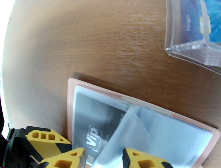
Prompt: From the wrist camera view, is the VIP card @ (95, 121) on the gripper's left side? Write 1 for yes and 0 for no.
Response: 1

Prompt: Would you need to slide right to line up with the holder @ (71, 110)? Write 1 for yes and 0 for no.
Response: 0

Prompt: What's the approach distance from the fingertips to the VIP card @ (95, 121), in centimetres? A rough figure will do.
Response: 3 centimetres

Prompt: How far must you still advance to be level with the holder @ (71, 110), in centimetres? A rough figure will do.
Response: 5 centimetres

